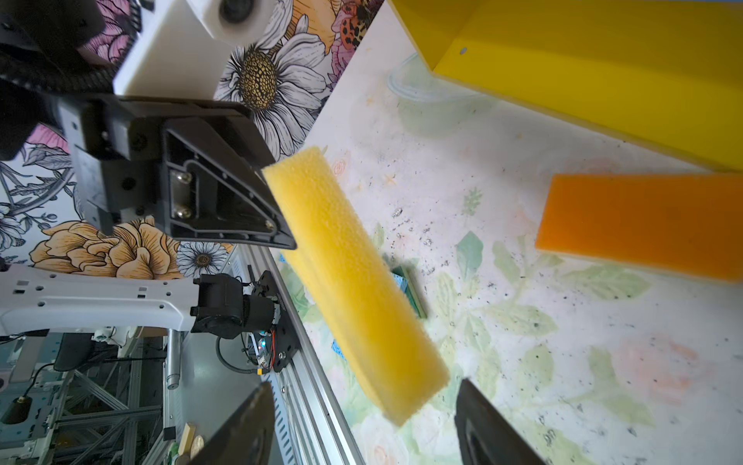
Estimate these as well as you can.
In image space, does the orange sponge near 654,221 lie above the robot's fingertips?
Yes.
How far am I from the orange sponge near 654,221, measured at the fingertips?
I'd put it at 25.1 centimeters.
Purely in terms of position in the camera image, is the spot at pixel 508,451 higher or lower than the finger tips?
The spot at pixel 508,451 is lower in the camera image.
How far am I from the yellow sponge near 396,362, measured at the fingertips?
I'd put it at 1.7 centimeters.
